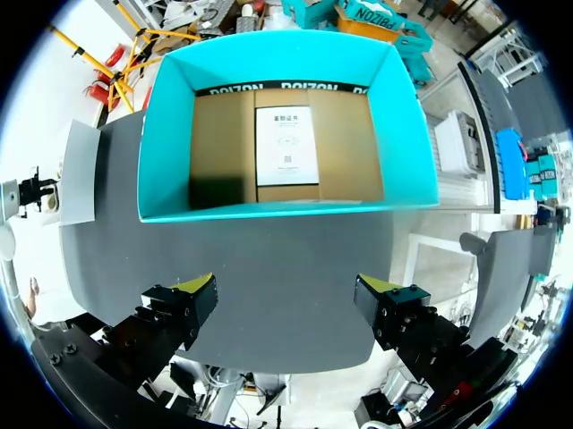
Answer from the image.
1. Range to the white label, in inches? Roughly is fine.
14
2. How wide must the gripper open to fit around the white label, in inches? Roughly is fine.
4
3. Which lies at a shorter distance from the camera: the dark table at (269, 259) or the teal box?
teal box
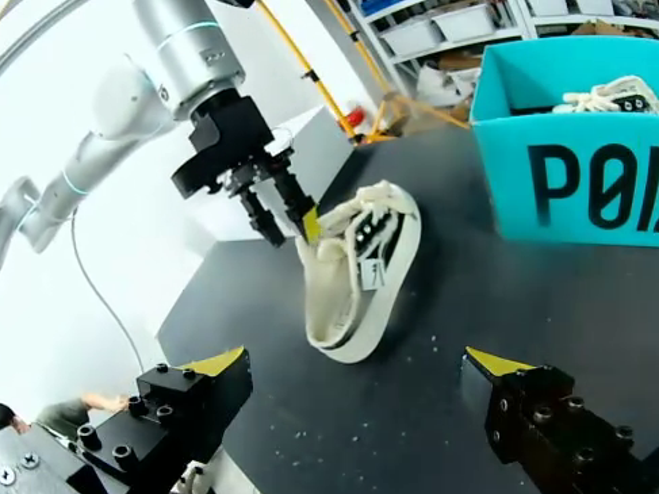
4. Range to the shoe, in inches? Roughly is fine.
12
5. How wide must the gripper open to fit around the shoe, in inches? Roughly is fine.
5
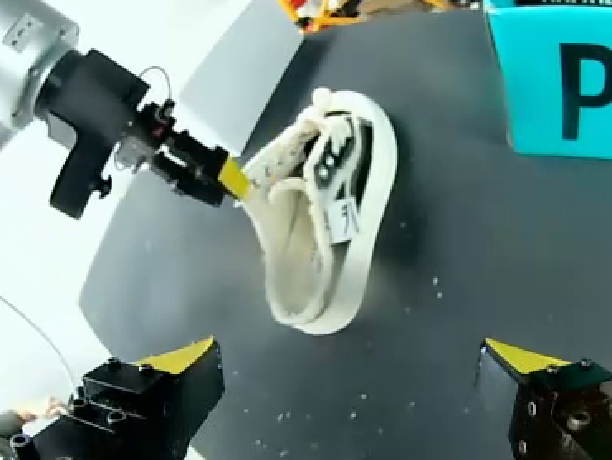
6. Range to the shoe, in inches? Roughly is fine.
11
